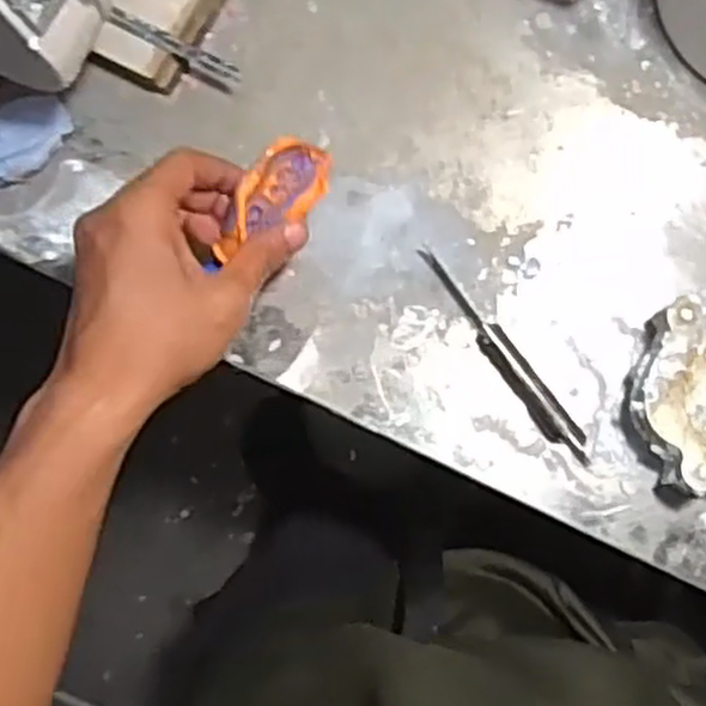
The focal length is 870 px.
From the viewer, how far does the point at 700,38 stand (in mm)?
481

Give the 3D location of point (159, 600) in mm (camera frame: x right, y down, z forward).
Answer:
(-274, 367, 1407)

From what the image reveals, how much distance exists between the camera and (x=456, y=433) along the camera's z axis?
506mm

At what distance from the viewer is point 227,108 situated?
532mm

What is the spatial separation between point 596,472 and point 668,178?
0.596 ft

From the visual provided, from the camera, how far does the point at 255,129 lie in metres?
0.53

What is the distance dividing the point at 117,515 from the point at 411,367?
3.386 feet

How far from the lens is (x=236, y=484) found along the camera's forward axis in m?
1.40

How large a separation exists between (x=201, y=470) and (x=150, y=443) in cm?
9.0

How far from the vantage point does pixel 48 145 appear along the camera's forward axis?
52.6 centimetres

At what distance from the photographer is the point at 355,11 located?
0.53 meters

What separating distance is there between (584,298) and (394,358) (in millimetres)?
119

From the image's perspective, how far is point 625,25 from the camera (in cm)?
50.4

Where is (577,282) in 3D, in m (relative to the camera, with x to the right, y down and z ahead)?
(0.136, -0.042, 0.506)

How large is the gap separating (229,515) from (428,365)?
37.24 inches

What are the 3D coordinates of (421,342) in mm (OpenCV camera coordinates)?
(43, -7, 511)

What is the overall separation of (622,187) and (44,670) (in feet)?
1.25

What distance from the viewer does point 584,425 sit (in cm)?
49.5

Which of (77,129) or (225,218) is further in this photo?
(77,129)
